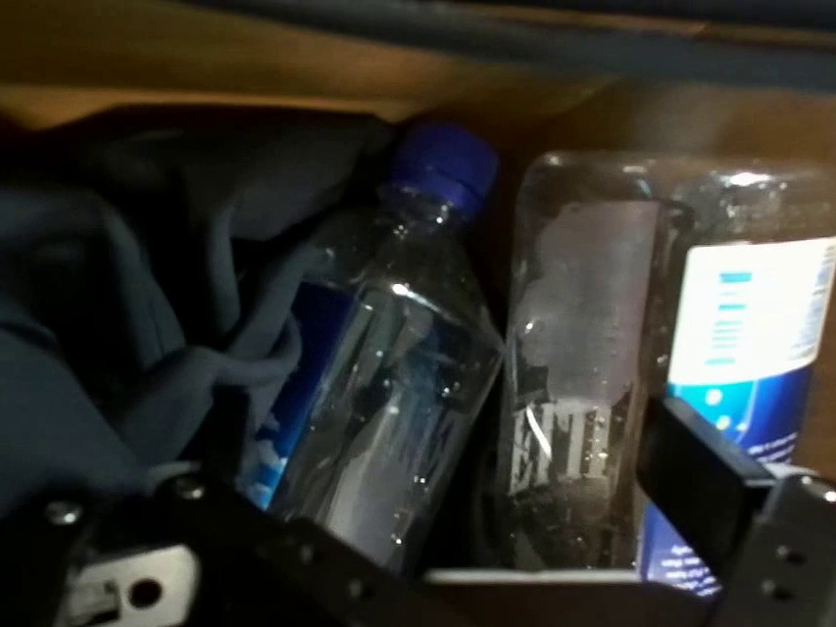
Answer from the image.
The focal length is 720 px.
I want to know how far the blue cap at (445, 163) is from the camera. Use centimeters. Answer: Around 19.3 cm
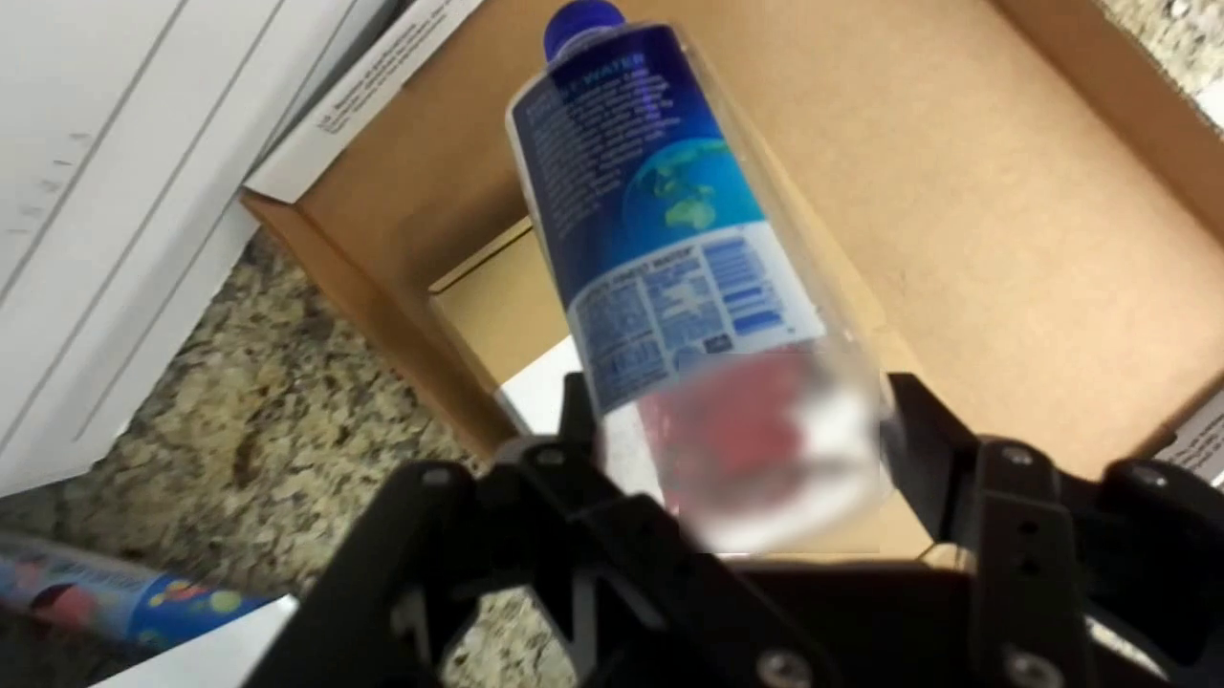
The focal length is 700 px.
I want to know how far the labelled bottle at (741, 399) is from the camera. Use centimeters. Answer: Around 13.6 cm
